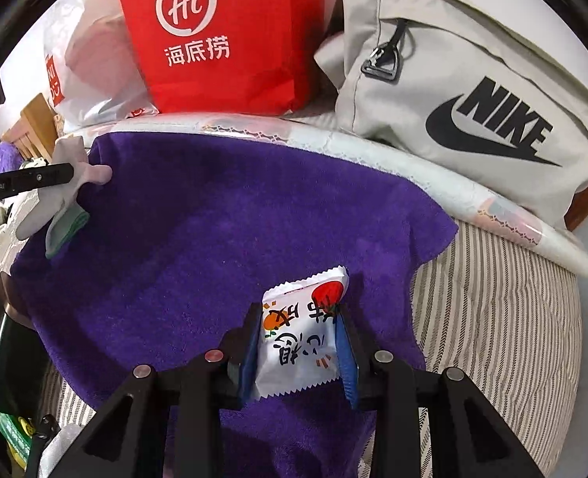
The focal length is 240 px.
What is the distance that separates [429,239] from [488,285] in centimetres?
8.1

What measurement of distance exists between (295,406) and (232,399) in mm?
57

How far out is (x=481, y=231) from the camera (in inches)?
6.80

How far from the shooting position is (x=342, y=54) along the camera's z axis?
7.00 inches

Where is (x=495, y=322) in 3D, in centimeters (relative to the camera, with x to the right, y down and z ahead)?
(15.6, 6.3, 13.0)

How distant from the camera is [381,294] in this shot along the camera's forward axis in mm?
116

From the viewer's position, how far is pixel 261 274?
0.150m

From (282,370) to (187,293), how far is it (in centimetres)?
9.1

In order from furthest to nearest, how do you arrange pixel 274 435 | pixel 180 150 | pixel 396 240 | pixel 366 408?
pixel 180 150
pixel 396 240
pixel 274 435
pixel 366 408

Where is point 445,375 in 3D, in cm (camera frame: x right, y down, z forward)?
(5.1, 4.6, 6.1)

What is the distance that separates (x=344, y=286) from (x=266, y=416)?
3.19 inches

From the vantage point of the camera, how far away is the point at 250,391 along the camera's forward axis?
74mm

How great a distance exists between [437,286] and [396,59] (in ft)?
0.588

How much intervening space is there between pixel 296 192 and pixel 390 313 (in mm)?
102

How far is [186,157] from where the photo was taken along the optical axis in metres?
0.193

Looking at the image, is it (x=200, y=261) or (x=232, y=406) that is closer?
(x=232, y=406)

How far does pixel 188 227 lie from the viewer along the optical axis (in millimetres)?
174

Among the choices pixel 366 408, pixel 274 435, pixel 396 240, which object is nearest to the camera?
pixel 366 408

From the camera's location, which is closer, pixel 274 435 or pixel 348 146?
pixel 274 435

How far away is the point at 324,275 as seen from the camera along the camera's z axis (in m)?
0.125

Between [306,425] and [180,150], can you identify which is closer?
[306,425]

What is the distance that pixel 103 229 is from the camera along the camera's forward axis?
17.8cm

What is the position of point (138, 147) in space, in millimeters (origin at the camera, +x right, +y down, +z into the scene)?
(-163, -97, 203)
